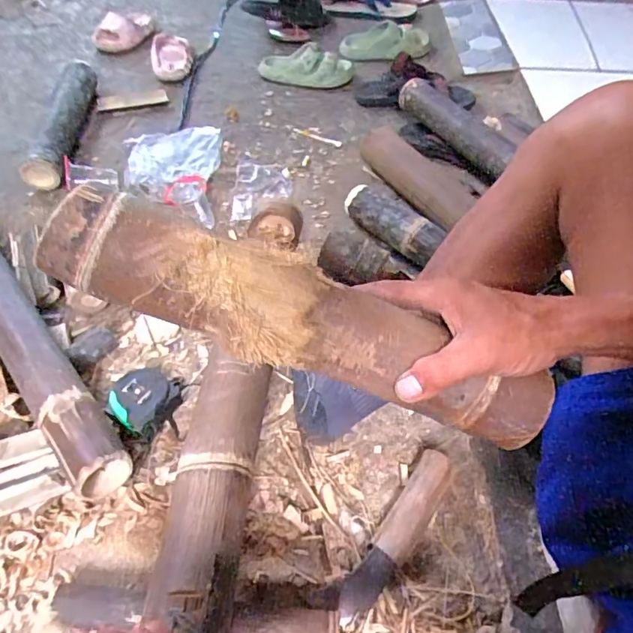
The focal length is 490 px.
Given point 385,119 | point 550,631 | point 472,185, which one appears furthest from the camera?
point 385,119

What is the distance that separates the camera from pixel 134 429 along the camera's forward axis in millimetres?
583

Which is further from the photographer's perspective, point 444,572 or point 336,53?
point 336,53

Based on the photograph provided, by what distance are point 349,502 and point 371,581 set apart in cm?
8.7

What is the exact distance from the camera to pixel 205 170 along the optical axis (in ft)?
2.951

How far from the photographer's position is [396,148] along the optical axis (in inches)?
36.19

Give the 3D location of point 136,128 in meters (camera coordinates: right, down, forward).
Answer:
(-0.354, -0.371, 0.970)

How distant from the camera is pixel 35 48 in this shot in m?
1.136

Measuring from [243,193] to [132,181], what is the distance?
0.648ft

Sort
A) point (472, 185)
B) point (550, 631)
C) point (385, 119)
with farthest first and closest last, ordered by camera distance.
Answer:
point (385, 119)
point (472, 185)
point (550, 631)

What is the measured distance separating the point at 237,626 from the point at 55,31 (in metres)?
1.356

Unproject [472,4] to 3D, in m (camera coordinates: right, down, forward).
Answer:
(0.408, -0.820, 1.290)

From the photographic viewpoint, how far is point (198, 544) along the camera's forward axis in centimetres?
44.4

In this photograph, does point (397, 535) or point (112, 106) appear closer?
point (397, 535)

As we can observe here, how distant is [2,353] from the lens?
1.945ft

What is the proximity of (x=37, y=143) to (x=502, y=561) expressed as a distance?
3.133 feet

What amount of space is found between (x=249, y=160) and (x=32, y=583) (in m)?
0.751

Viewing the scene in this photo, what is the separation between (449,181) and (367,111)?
272 mm

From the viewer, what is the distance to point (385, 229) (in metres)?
0.788

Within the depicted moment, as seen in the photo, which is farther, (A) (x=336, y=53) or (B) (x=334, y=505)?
(A) (x=336, y=53)

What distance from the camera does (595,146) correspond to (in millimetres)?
392

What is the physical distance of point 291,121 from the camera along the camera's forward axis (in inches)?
41.04

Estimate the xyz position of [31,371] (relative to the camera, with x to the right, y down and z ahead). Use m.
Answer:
(-0.316, 0.061, 0.547)
